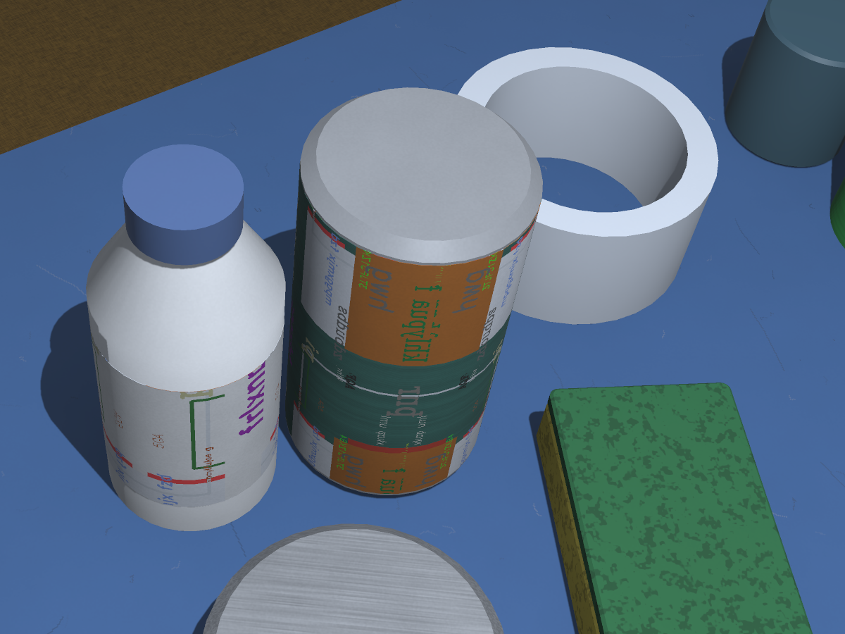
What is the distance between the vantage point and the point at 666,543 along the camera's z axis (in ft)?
1.292

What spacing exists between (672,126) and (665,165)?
0.017 m

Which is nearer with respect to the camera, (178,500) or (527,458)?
(178,500)

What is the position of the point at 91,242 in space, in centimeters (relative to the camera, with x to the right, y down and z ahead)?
(-12.1, -2.7, 47.7)

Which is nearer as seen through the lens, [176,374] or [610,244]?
[176,374]

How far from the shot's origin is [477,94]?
0.480 m

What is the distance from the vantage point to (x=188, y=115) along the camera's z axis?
524 millimetres

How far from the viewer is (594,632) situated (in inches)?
15.08

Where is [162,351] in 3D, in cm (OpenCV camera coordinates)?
(-6.8, 0.9, 33.8)

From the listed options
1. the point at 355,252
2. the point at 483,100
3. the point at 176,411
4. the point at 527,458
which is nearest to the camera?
the point at 355,252

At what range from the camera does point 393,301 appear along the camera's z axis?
344mm

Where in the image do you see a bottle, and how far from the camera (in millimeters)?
(187, 343), 338 millimeters

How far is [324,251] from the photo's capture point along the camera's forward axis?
0.345 meters

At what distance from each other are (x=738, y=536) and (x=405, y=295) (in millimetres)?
137

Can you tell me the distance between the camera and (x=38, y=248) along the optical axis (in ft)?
1.549

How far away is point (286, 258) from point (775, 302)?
18.6 cm

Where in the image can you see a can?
(403, 283)

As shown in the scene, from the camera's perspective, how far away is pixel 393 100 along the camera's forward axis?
0.362 meters

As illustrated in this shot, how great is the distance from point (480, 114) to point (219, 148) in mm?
180
